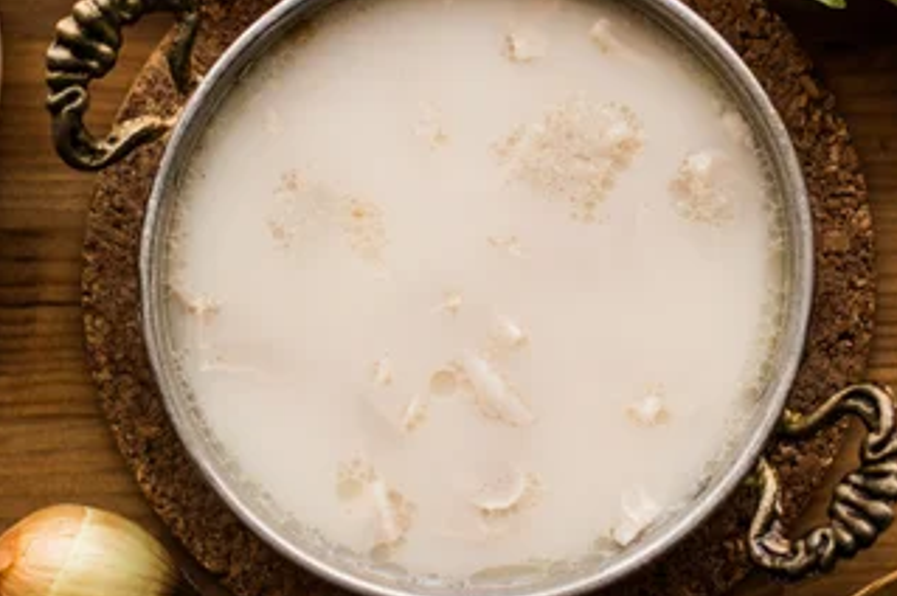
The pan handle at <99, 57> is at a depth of 26.8 in.
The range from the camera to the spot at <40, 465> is 30.2 in.
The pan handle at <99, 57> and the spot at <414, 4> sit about 3.8 in from each other.
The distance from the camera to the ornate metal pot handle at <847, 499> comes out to 27.1 in.
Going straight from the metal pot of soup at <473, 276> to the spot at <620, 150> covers 2.1 in.
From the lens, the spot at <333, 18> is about 28.6 in away.
